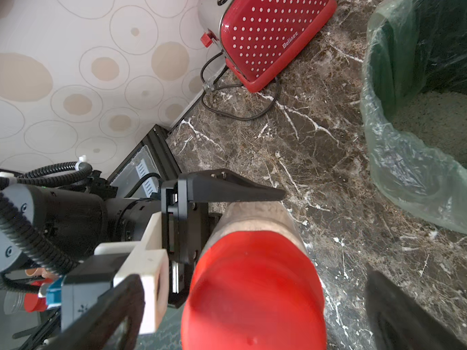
Should the jaws be shifted right to match up with the bin liner at (458, 199)?

Yes

The green-lined black waste bin at (423, 181) sits on which side of the fingers, left or right?

Right

What's the distance to the bin liner at (458, 199) from the camera position in mm?

About 174 mm

